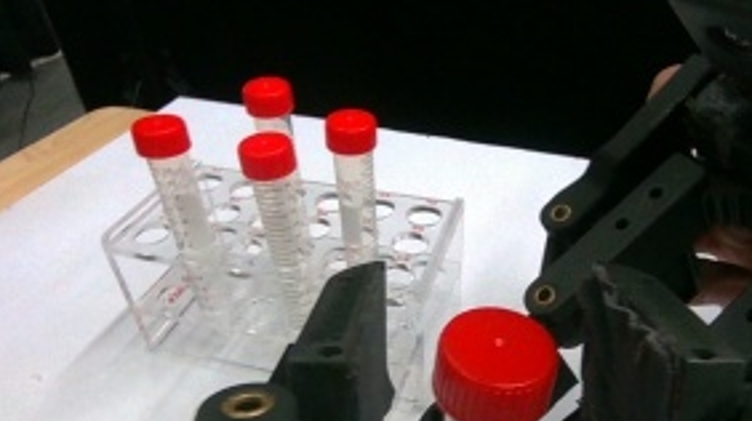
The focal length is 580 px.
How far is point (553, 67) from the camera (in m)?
0.849
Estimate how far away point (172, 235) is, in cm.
27.2
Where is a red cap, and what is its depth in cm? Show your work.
Location: (494, 358)
Endpoints: (435, 358), (553, 381)
Apparent size = √((553 − 435)² + (381 − 358)²) = 120 px
True size ≈ 2.0 cm
Depth = focal length × true size / apparent size = 580 × 2.0 / 120 = 9.7 cm
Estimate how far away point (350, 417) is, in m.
0.075
